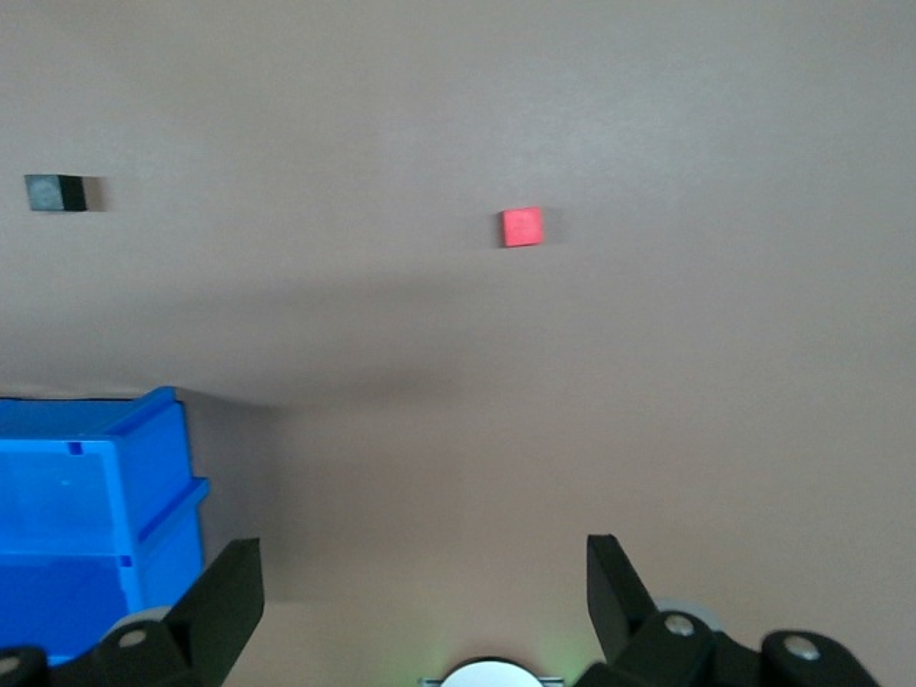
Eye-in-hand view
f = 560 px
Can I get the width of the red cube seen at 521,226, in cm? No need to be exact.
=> 4 cm
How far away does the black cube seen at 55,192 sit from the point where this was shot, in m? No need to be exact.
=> 0.55 m.
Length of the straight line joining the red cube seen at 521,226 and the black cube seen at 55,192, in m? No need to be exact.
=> My estimate is 0.47 m.
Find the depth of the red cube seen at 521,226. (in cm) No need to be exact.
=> 55 cm.
